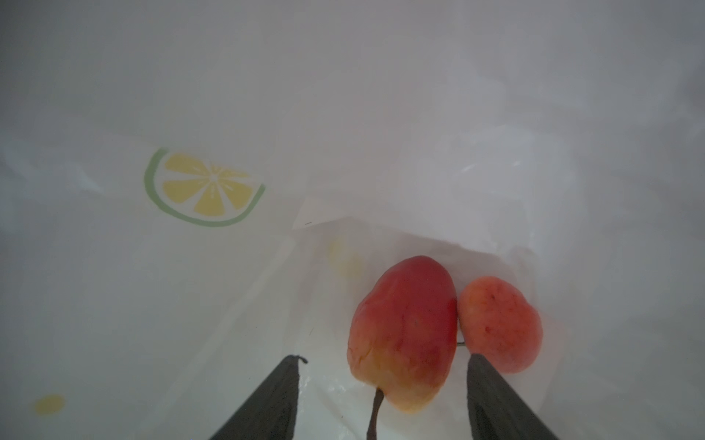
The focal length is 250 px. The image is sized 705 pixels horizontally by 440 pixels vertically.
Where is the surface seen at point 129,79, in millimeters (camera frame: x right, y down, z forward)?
(-244, -140, 256)

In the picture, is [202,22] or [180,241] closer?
[180,241]

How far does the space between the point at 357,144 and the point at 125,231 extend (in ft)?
0.693

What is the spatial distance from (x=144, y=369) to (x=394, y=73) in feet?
0.946

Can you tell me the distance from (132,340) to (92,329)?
39 millimetres

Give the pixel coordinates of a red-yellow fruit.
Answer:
(404, 330)

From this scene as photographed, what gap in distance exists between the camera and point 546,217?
0.161 m

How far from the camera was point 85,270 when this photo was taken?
0.684ft

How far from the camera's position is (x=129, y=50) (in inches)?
9.50

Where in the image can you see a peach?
(500,323)

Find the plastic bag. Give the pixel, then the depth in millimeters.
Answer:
(380, 114), 202 millimeters

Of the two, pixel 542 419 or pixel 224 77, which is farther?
pixel 224 77

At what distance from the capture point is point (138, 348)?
18.4 centimetres

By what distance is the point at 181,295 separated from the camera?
0.191m

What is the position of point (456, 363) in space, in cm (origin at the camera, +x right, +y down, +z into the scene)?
(5.5, 7.9, 14.9)

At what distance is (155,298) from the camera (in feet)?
0.632

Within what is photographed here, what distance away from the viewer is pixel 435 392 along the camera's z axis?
0.422 feet

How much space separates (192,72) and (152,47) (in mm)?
53

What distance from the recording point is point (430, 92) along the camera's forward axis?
0.199 metres
